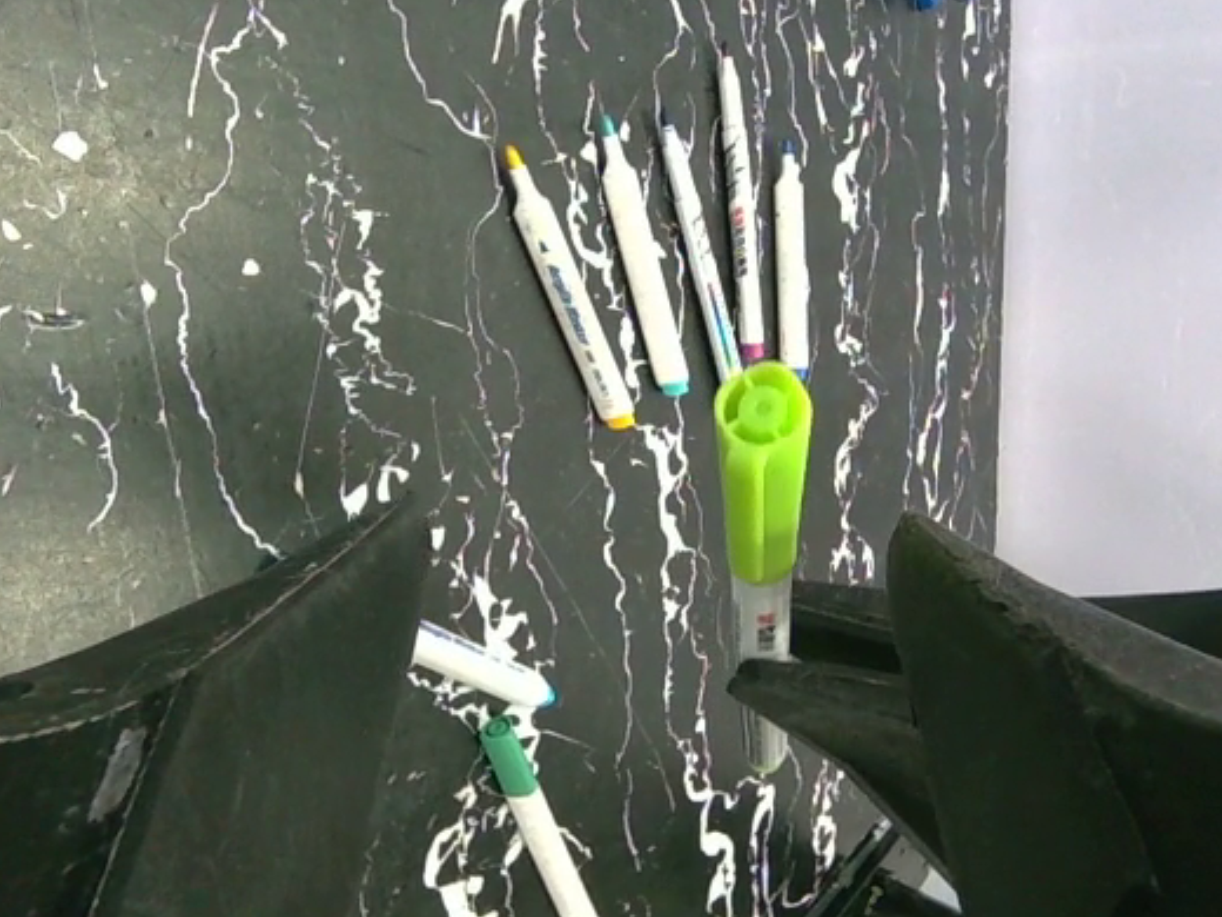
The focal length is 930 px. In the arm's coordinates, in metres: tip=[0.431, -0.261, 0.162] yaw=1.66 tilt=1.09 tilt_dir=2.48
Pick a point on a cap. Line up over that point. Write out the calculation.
Cap: at (762, 466)
Spot straight below the gripper: (651, 523)
Offset right in the image ≈ -0.015 m (measured in the arm's xy plane; from this camera angle, the point appears right of the landing spot)
Offset up in the image ≈ 0.016 m
Image right, in the arm's axes = (cos(yaw), sin(yaw)) = (cos(1.66), sin(1.66)) = (-0.089, 0.996)
Image up, in the arm's axes = (-sin(yaw), cos(yaw)) = (-0.996, -0.089)
Move = offset right * image right + offset up * image up = -0.015 * (-0.089, 0.996) + 0.016 * (-0.996, -0.089) = (-0.015, -0.016) m
New position = tip + move = (0.431, -0.261) + (-0.015, -0.016) = (0.416, -0.277) m
Length of the move = sqrt((-0.015)^2 + (-0.016)^2) = 0.022 m
Lined up before moving (within 0.02 m)? 0.022 >= 0.02, so no
